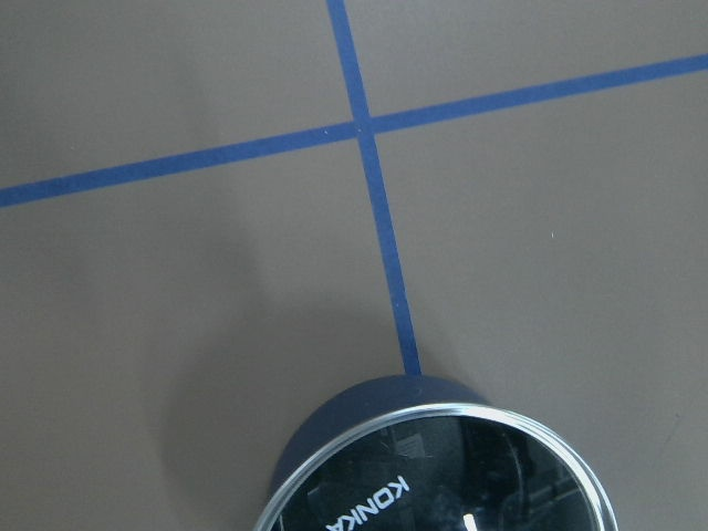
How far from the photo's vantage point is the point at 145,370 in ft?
0.98

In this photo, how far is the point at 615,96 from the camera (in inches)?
12.61

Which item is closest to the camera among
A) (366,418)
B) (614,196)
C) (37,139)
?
(366,418)

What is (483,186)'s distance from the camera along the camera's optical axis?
0.31 m

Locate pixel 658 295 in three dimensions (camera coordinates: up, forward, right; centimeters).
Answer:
(-1.8, 33.1, 19.7)

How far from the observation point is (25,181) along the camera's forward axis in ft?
0.94

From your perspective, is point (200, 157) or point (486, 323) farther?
point (486, 323)

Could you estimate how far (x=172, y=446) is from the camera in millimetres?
301

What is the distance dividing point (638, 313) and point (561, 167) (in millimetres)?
107

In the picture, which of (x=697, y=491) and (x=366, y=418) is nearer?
(x=366, y=418)

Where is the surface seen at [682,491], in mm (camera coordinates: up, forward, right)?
(-149, 340, 219)

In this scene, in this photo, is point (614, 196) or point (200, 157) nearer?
point (200, 157)

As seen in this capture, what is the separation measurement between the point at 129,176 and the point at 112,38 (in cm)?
7.7

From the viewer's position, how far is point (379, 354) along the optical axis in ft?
1.02

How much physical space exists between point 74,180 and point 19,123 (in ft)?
0.14

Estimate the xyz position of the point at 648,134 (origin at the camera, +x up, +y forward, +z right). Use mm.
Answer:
(84, 324, 187)

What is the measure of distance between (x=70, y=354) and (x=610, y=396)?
33.1 centimetres

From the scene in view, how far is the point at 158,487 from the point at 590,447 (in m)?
0.27

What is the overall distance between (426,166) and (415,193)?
0.02 m

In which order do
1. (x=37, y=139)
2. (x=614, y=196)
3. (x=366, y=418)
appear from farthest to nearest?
1. (x=614, y=196)
2. (x=37, y=139)
3. (x=366, y=418)

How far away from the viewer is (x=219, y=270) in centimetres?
29.9

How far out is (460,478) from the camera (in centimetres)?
29.9

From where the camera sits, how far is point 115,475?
29.8cm
